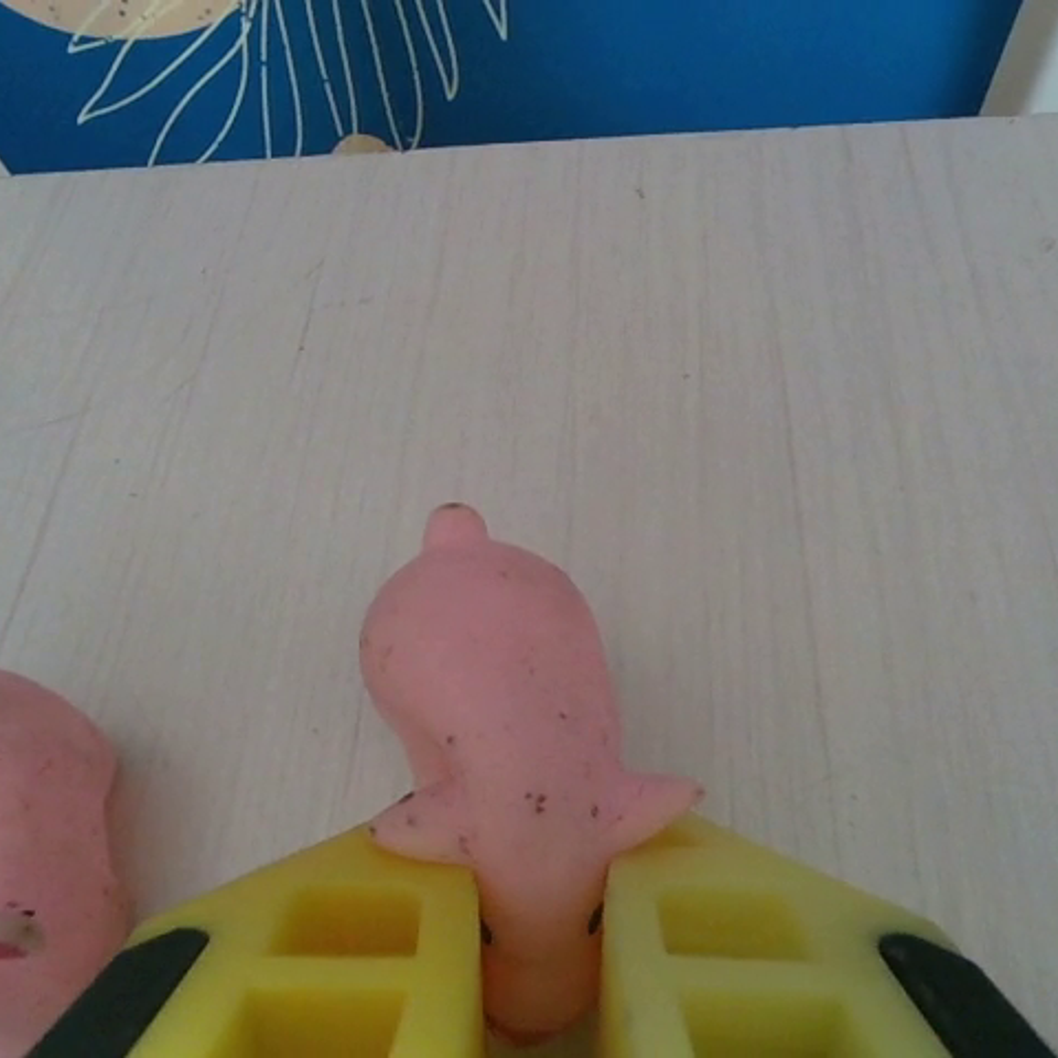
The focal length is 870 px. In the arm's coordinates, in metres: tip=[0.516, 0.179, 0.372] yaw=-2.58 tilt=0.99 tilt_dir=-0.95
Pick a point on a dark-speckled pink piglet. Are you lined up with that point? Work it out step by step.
Dark-speckled pink piglet: at (488, 684)
Spot straight below the gripper: (543, 838)
Error right in the image ≈ -0.003 m
Error up in the image ≈ 0.009 m
Image right, in the arm's axes = (cos(yaw), sin(yaw)) = (cos(-2.58), sin(-2.58)) = (-0.846, -0.533)
Image up, in the arm's axes = (-sin(yaw), cos(yaw)) = (0.533, -0.846)
Move = error right × image right + error up × image up = -0.003 × (-0.846, -0.533) + 0.009 × (0.533, -0.846) = (0.007, -0.006) m
New position = tip + move = (0.516, 0.179) + (0.007, -0.006) = (0.523, 0.173) m
Distance to move = √(0.007² + (-0.006)²) = 0.009 m
Lined up (within 0.02 m)? 0.009 < 0.02, so yes
